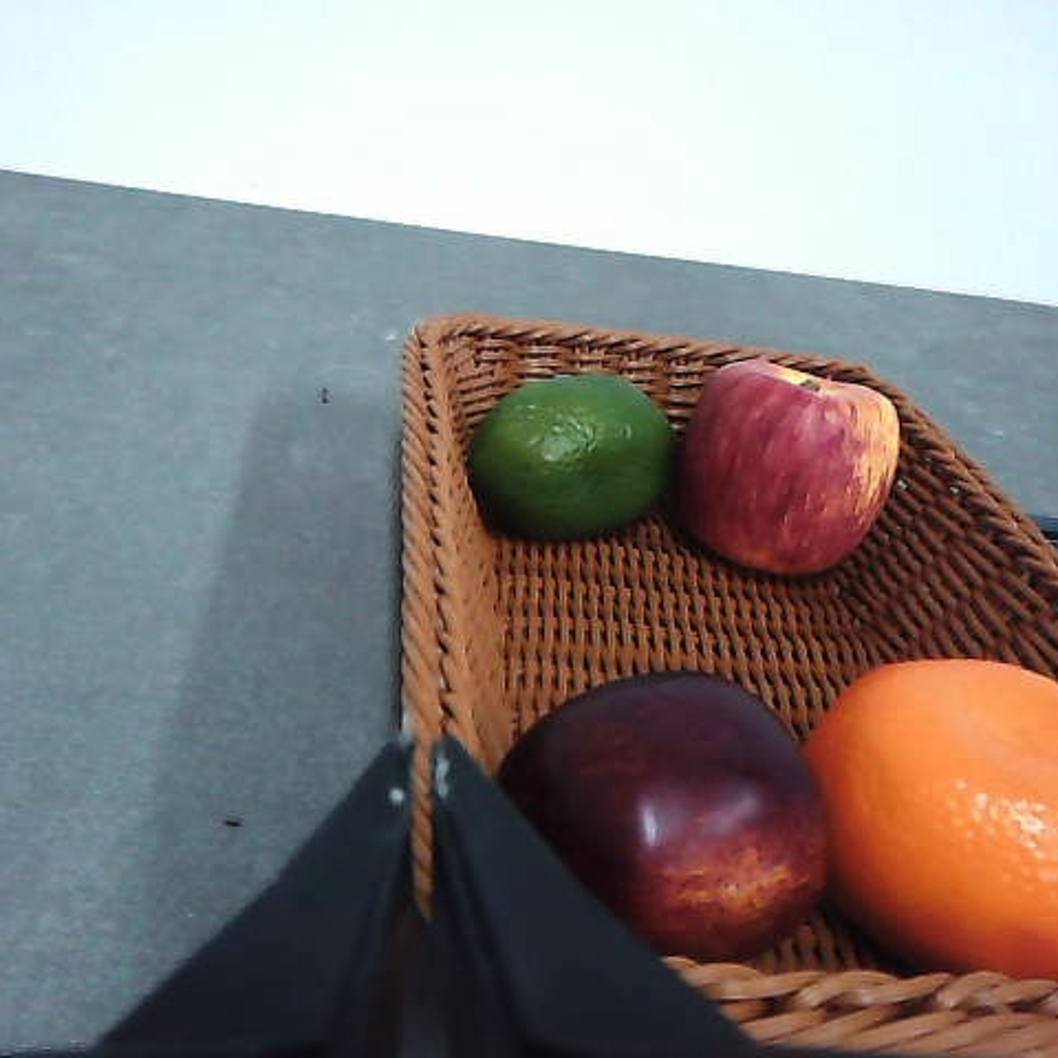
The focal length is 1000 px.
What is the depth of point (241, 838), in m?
0.253
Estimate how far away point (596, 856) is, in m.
0.193
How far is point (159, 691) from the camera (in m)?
0.294
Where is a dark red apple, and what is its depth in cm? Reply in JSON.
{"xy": [664, 783], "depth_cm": 19.5}
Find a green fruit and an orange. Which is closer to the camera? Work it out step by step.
Green fruit: pixel (571, 450), depth ~ 33.4 cm
Orange: pixel (959, 770), depth ~ 21.0 cm
Comparison: 21.0 < 33.4
Closer to the camera: orange
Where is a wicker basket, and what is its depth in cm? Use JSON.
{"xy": [514, 622], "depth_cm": 32.3}
